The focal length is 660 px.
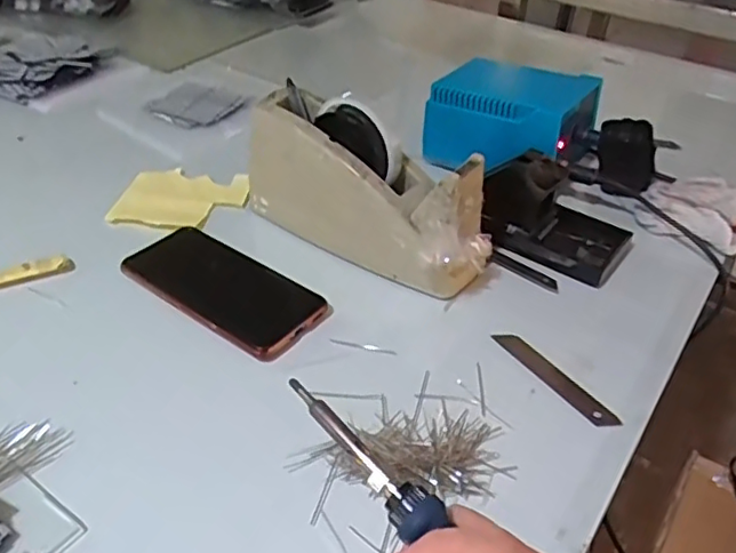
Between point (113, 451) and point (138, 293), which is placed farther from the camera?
point (138, 293)

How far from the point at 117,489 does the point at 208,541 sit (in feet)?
0.212

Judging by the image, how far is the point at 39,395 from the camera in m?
0.426

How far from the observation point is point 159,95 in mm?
780

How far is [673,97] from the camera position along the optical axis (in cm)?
102.8

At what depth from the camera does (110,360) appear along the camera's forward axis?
453 mm

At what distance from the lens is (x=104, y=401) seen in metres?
0.426

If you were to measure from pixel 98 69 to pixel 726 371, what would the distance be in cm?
145.6

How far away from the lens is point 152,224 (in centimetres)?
57.4

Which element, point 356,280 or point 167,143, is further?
point 167,143

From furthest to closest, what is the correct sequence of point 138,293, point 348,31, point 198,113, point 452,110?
point 348,31
point 198,113
point 452,110
point 138,293

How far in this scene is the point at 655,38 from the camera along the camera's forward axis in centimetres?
101.7

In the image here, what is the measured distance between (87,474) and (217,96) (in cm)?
50.8

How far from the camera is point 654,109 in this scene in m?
1.055

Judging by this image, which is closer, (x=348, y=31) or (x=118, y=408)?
(x=118, y=408)

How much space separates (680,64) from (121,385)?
0.935 metres

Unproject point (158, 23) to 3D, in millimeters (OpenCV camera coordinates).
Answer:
(-333, -402, 1040)

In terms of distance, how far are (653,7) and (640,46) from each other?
7.0cm

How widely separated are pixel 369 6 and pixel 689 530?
93.5cm

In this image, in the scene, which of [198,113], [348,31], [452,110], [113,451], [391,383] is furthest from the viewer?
[348,31]

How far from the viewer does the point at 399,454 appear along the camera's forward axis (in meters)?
0.397

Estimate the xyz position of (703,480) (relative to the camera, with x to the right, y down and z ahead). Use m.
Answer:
(0.349, 0.212, 0.683)

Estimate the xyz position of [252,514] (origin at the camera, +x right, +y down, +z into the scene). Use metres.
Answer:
(-0.066, 0.135, 0.371)
